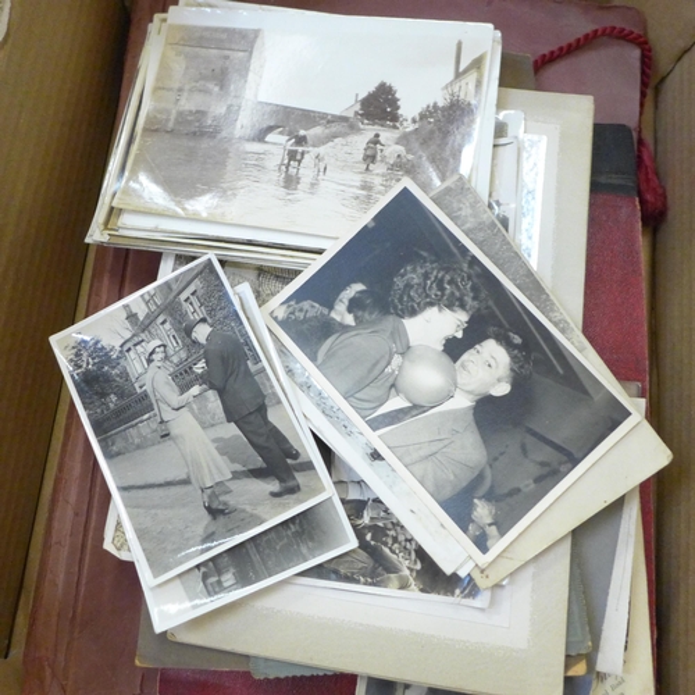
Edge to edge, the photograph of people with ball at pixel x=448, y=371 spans 141 mm.
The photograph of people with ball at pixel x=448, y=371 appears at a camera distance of 416 mm.
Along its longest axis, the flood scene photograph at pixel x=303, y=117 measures 160 mm.
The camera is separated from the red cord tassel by 479 mm.
